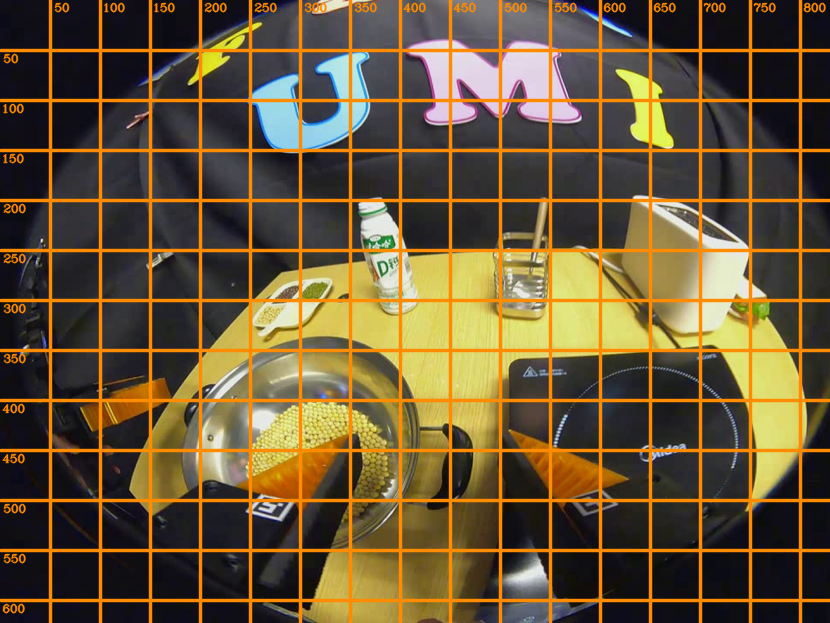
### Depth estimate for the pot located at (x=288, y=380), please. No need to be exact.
~13 inches.

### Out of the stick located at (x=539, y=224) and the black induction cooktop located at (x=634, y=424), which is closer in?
The black induction cooktop.

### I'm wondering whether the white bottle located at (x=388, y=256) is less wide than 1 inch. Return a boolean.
False

